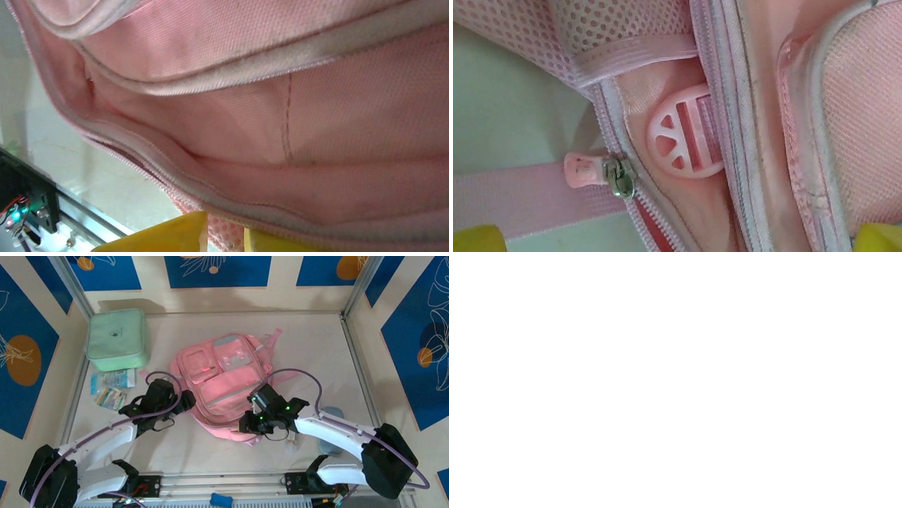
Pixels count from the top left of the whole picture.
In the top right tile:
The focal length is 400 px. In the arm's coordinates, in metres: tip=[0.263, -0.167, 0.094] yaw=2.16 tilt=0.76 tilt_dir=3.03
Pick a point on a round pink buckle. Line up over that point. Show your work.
Round pink buckle: pixel (687, 143)
Going straight down, the gripper lands at: (579, 202)
Offset right in the picture ≈ 0.029 m
Offset up in the picture ≈ 0.022 m
Picture right, in the arm's axes = (cos(yaw), sin(yaw)) = (cos(2.16), sin(2.16)) = (-0.556, 0.831)
Picture up, in the arm's axes = (-sin(yaw), cos(yaw)) = (-0.831, -0.556)
Move = offset right · picture right + offset up · picture up = 0.029 · (-0.556, 0.831) + 0.022 · (-0.831, -0.556) = (-0.034, 0.012) m
Target = tip + move = (0.263, -0.167) + (-0.034, 0.012) = (0.229, -0.155) m
Length of the move = √((-0.034)² + 0.012²) = 0.036 m
Lined up before the move (within 0.02 m)? 0.036 ≥ 0.02, so no
